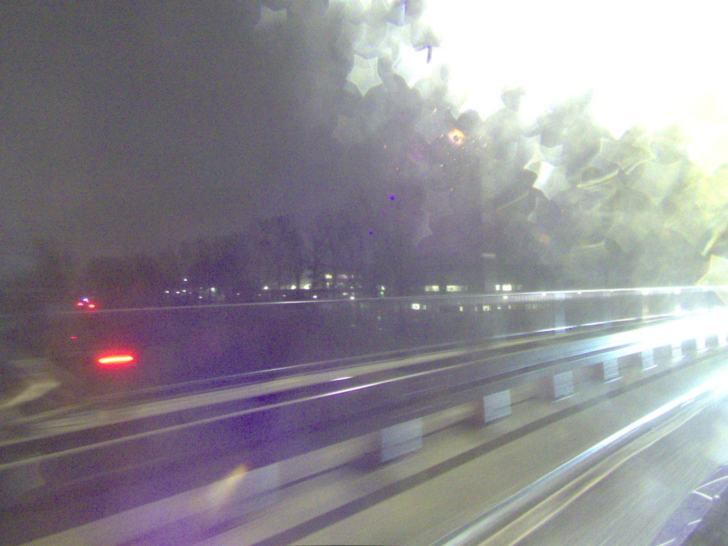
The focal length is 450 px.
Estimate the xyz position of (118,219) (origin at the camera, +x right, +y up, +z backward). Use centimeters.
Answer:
(-196, 41, -353)

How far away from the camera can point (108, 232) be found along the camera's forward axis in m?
3.57

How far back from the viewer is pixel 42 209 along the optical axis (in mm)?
3253

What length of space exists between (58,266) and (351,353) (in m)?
59.9

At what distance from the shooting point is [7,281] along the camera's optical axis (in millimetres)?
2914

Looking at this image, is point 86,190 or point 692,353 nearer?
point 86,190

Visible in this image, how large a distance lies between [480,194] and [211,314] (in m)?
6.29

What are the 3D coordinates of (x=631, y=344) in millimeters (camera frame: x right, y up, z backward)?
(3360, -865, -5834)

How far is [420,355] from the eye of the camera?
205 ft

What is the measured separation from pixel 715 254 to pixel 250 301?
80256mm

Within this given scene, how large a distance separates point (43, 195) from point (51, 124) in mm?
495

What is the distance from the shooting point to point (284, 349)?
66.6 metres

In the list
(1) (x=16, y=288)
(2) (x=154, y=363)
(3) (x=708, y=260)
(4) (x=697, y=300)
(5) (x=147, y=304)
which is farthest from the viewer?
(3) (x=708, y=260)

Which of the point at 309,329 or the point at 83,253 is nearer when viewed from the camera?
the point at 83,253

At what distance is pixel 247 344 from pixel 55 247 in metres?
71.4

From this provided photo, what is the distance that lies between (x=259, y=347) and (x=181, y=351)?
11506mm

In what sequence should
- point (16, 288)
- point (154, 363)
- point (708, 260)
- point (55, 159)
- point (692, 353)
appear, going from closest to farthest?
point (16, 288) < point (55, 159) < point (692, 353) < point (154, 363) < point (708, 260)

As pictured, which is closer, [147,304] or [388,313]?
[147,304]

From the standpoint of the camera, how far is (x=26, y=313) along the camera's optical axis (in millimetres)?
3172

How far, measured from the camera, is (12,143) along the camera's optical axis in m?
3.05

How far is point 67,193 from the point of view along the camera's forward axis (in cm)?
327

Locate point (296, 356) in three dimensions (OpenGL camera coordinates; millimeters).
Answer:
(-9182, -10860, -60949)

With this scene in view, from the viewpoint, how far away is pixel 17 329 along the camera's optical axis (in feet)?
10.1
